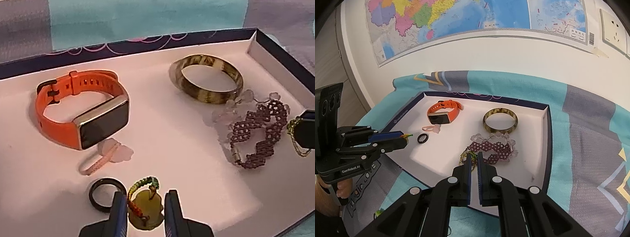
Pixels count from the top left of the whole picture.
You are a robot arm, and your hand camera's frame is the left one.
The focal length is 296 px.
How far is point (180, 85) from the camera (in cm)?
24.8
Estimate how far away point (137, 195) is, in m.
0.129
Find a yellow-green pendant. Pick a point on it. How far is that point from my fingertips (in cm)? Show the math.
Where the fingertips would meet: pixel (142, 202), depth ≈ 13.1 cm
Yellow-green pendant: pixel (149, 212), depth ≈ 12.7 cm
Forward = object depth - fingertip depth = 12.7 - 13.1 = -0.4 cm
Right of the fingertips ≈ 0.3 cm
Down from the fingertips ≈ 0.4 cm
Straight-line distance = sqrt(forward^2 + right^2 + down^2) = sqrt((-0.4)^2 + 0.3^2 + 0.4^2) = 0.6 cm
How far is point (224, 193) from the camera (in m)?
0.180
